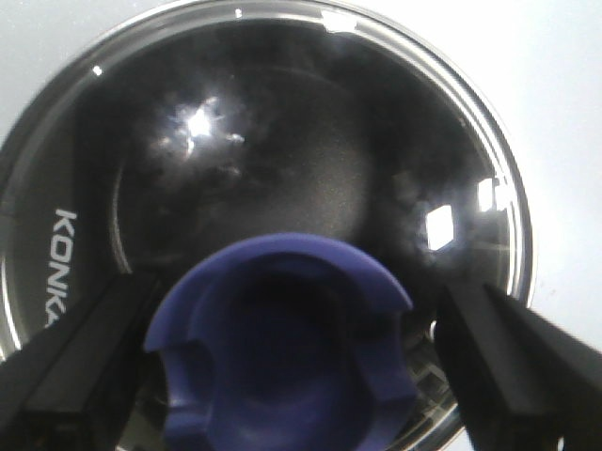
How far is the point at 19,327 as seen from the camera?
156 mm

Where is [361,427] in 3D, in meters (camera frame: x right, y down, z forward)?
(0.012, 0.045, 0.093)

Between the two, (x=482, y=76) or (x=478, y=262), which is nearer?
(x=478, y=262)

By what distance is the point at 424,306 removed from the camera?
19.7cm

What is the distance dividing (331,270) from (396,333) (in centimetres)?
1.8

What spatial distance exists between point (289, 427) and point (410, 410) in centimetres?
2.6

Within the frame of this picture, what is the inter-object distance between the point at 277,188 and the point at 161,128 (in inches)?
2.30

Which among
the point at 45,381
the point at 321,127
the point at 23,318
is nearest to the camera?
the point at 45,381

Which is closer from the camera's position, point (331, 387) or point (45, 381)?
point (45, 381)

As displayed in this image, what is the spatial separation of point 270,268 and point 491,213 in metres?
0.131

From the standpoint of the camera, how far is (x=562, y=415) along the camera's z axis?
2.80 inches

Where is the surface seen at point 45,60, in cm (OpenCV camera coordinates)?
(-11.0, -6.2, 20.0)

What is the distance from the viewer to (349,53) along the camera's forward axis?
19.3 centimetres

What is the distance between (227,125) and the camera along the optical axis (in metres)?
0.205

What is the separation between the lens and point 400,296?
91mm

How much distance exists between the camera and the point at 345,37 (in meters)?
0.188

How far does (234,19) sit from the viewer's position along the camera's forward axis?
0.178 m

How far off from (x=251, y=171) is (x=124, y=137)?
0.185 ft

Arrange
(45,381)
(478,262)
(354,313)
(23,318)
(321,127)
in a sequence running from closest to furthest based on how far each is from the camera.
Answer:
(45,381) < (354,313) < (23,318) < (478,262) < (321,127)

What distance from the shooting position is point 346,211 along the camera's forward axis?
0.227m

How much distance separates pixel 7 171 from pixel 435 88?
0.163m

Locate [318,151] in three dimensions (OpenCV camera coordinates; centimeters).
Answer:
(0.8, -2.5, 21.8)

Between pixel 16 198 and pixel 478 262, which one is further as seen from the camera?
pixel 478 262
